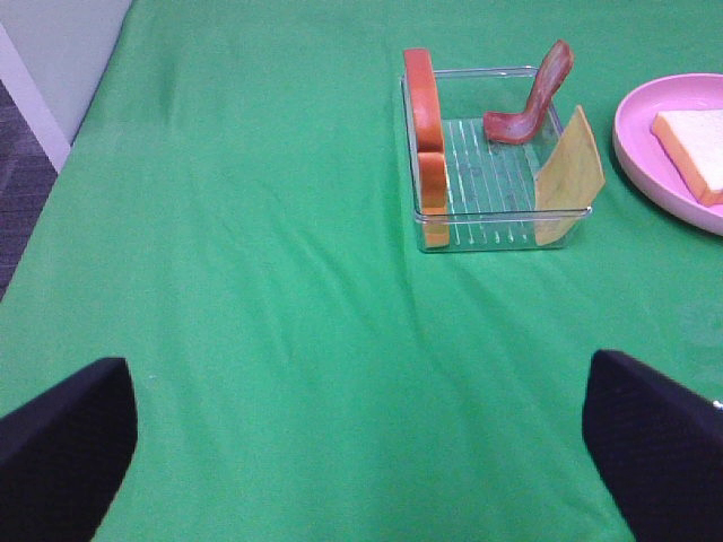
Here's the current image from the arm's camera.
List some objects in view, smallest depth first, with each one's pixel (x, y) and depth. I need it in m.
bread slice: [420, 77]; 0.401 m
wire dish rack: [491, 206]; 0.488 m
bread slice: [691, 139]; 0.490 m
pink plate: [641, 155]; 0.514 m
red sausage: [519, 128]; 0.534 m

